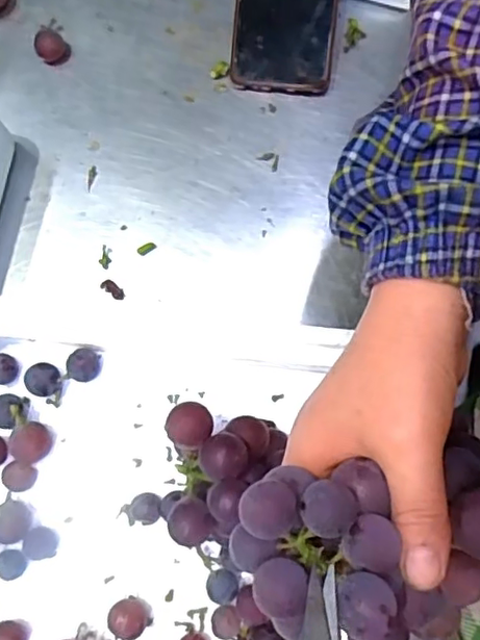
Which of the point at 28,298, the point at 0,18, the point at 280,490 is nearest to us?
the point at 280,490

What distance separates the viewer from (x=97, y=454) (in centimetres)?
41.9

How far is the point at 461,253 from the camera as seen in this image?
0.843 feet

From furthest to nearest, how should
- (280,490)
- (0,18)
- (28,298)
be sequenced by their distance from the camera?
(0,18) → (28,298) → (280,490)

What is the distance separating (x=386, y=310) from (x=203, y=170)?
0.845ft

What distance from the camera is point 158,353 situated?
43.5 centimetres

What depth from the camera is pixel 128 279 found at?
461 mm

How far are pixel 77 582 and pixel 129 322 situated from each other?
0.180 m

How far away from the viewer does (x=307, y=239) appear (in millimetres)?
462

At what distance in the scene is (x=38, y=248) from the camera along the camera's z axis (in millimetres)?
467

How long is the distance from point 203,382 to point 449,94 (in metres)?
0.238

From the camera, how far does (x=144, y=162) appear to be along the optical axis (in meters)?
0.481

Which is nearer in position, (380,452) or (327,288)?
(380,452)

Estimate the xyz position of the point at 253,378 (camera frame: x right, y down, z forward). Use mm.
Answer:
(9, 40, 425)

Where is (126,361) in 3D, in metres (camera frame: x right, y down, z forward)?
(-0.079, 0.029, 0.432)

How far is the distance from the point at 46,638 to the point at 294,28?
1.530 feet

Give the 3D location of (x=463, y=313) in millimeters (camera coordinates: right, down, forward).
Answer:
(93, -3, 258)

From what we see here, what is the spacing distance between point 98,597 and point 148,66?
0.391m

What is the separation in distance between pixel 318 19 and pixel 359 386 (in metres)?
0.333

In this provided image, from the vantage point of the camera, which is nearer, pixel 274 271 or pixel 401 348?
pixel 401 348

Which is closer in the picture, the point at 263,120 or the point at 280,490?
the point at 280,490

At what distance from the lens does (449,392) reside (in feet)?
0.791

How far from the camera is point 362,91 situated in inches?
19.07
